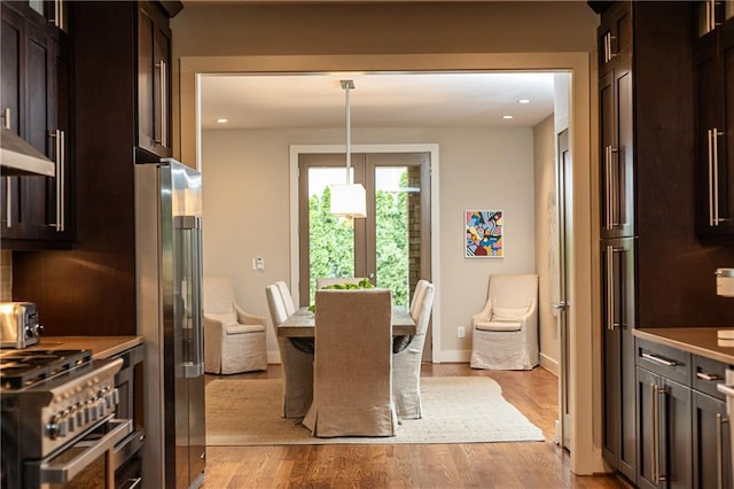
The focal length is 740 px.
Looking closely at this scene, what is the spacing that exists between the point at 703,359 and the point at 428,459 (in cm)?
205

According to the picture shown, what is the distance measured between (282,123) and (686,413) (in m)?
5.70

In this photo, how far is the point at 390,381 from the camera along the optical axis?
4.94 meters

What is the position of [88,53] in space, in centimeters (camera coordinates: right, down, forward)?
(-131, -90, 348)

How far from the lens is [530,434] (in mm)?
5023

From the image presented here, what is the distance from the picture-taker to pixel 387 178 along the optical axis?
8297 millimetres

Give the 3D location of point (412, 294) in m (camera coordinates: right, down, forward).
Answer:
(0.51, 0.56, 8.30)

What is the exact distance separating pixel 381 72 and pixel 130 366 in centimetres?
211

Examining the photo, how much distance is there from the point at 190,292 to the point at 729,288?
8.09 ft

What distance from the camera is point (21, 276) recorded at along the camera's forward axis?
137 inches

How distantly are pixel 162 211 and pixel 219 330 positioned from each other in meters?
4.30

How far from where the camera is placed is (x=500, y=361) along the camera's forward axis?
7770mm

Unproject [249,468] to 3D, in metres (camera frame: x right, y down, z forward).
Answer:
(-0.69, 1.32, 4.36)

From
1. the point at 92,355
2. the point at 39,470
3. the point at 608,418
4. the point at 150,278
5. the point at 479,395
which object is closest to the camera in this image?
the point at 39,470

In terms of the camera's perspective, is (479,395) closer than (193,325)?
No

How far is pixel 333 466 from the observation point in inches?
172

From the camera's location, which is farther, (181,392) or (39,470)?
(181,392)

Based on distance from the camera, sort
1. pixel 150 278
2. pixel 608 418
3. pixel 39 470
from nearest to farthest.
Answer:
pixel 39 470 < pixel 150 278 < pixel 608 418

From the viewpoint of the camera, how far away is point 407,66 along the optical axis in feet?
13.6

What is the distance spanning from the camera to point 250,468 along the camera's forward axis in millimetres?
4363

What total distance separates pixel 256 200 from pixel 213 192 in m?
0.48

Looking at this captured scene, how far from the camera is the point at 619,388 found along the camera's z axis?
3.88 metres

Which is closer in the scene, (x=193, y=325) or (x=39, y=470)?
(x=39, y=470)
